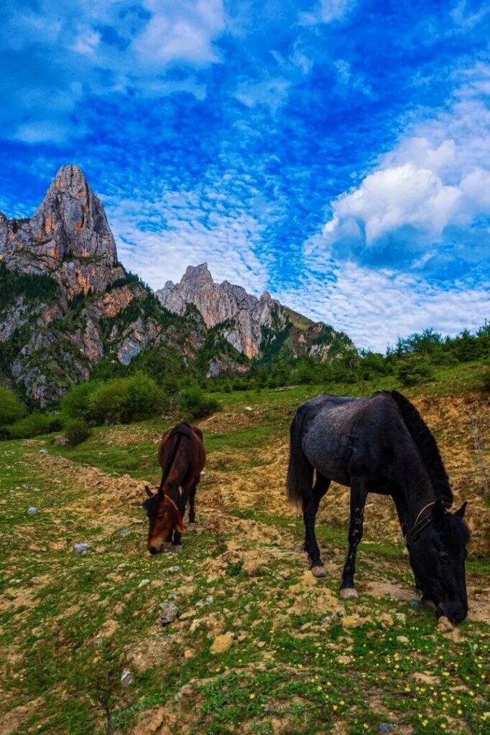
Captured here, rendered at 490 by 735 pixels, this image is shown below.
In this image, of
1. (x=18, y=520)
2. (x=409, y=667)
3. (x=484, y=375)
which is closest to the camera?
(x=409, y=667)

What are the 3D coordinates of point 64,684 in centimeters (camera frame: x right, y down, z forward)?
(-260, 456, 577)

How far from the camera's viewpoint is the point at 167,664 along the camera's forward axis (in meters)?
5.51

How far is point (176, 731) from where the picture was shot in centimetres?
410

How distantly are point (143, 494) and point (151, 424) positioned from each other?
29460 mm

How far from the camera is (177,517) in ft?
30.3

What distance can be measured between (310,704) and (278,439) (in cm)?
2429

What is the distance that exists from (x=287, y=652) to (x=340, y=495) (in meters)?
11.3

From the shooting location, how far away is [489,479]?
12367 mm

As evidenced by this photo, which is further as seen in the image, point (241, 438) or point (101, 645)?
point (241, 438)

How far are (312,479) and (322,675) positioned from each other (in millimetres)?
4738

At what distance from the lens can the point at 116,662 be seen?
5871mm

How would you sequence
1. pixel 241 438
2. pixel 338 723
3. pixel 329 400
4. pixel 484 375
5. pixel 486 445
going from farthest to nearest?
pixel 241 438
pixel 484 375
pixel 486 445
pixel 329 400
pixel 338 723

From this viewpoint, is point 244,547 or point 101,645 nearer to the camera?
point 101,645

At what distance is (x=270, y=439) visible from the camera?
28969 mm

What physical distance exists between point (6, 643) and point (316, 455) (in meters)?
6.46

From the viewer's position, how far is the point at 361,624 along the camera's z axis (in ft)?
18.4

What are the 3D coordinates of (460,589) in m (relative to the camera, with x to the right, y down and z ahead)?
(3.06, 3.16, 5.69)

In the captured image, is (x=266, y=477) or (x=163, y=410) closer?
(x=266, y=477)

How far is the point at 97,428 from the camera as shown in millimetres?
47375

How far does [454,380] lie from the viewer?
28.5 m

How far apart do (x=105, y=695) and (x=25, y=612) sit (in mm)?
3828

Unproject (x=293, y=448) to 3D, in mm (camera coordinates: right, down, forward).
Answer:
(1128, 1896, 9320)
